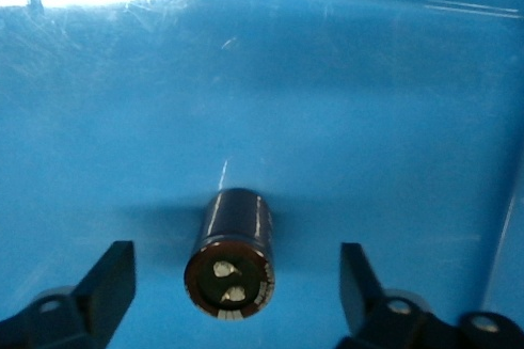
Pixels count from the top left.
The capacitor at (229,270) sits 13.5 cm from the camera.
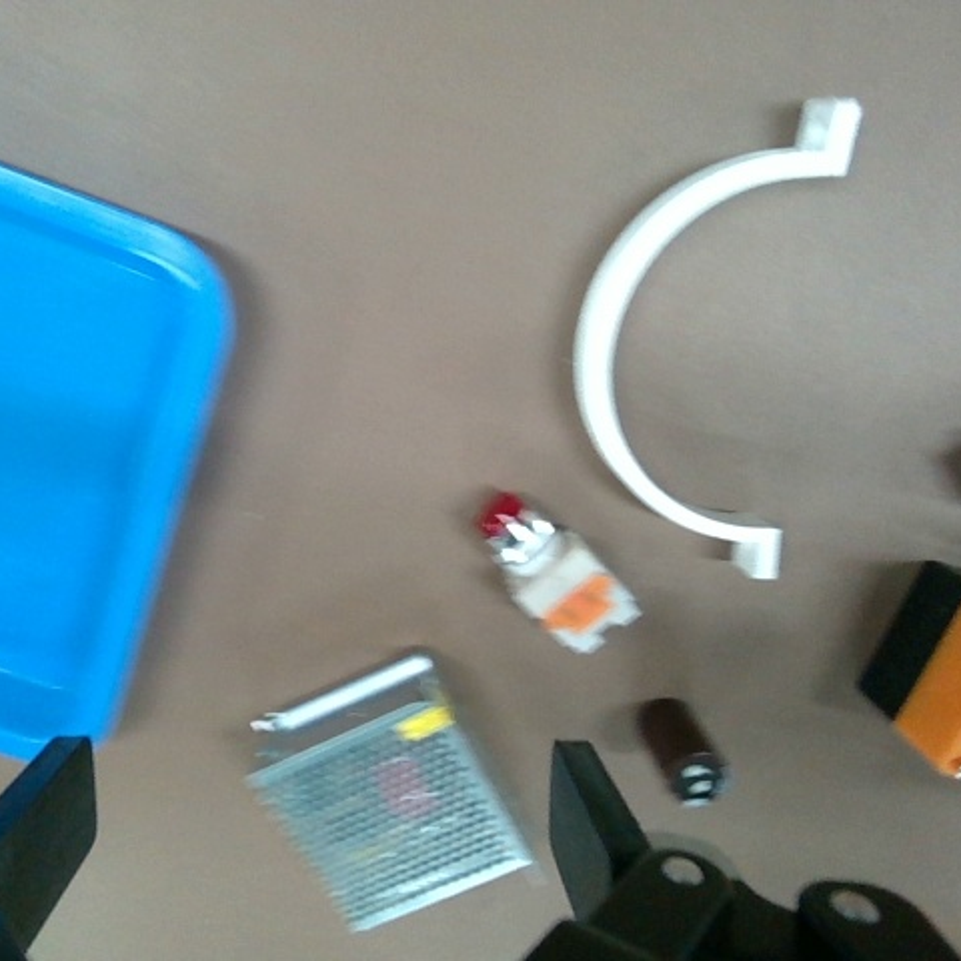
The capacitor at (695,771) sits 35.4 cm from the camera.
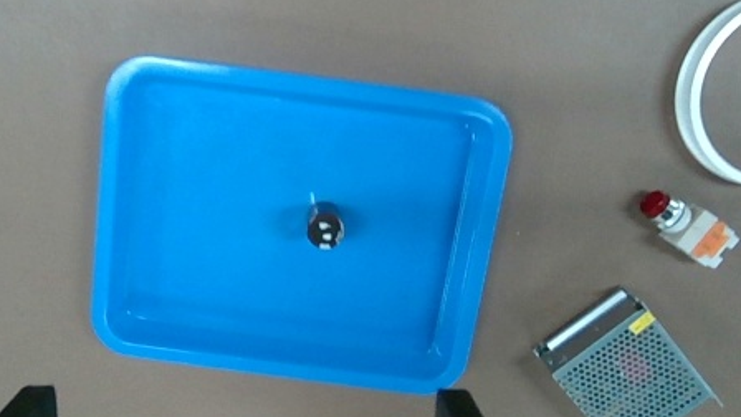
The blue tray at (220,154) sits 55.9 cm from the camera.
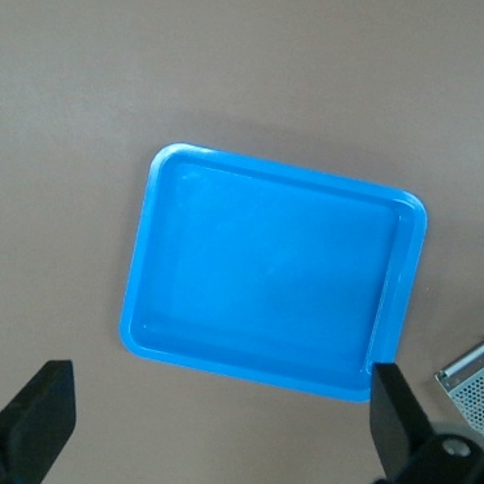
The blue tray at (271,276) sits 63.1 cm from the camera.
